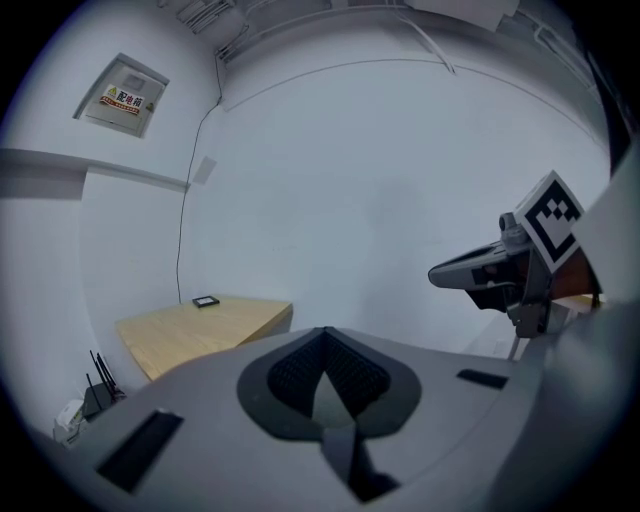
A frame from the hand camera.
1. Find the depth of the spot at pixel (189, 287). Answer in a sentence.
The distance between the lens and the spot at pixel (189, 287) is 84 cm.
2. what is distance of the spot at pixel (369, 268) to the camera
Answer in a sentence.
The camera depth at the spot at pixel (369, 268) is 63 cm.
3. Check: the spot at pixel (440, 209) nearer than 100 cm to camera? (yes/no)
Yes.
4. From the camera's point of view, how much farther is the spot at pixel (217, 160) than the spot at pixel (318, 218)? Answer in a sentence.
The depth of the spot at pixel (217, 160) minus the depth of the spot at pixel (318, 218) comes out to 15 cm.
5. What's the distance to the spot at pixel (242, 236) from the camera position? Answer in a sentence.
The picture puts the spot at pixel (242, 236) at a depth of 78 cm.
